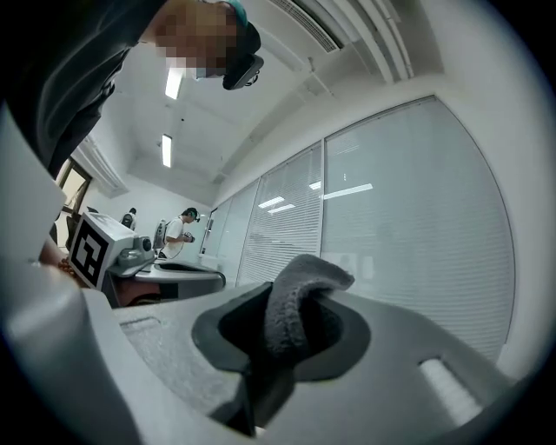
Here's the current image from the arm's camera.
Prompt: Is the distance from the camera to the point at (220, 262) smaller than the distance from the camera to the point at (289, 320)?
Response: No.

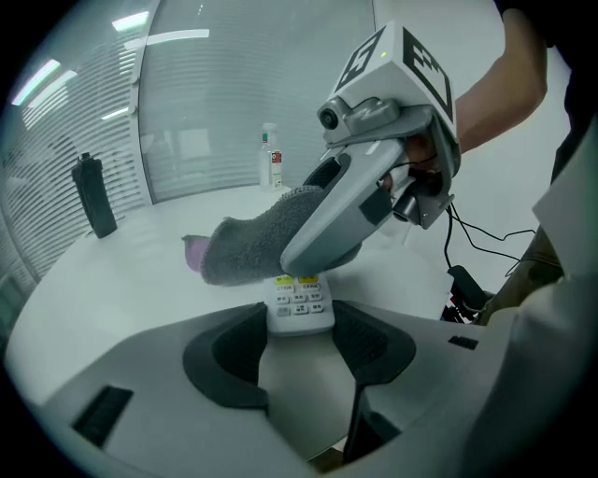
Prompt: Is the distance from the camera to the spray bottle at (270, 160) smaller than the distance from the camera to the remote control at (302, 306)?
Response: No.

